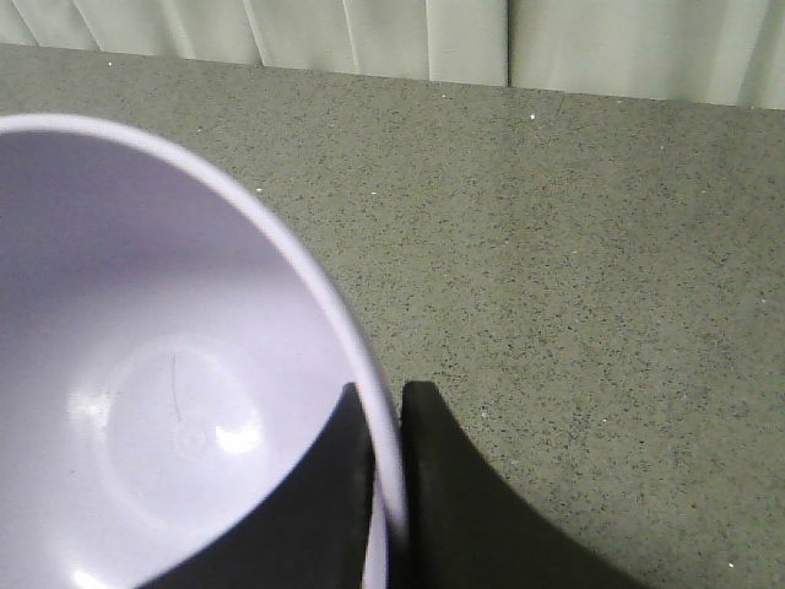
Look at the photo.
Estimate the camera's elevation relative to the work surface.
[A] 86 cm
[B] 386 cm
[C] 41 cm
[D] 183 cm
C
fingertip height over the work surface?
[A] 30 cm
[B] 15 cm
A
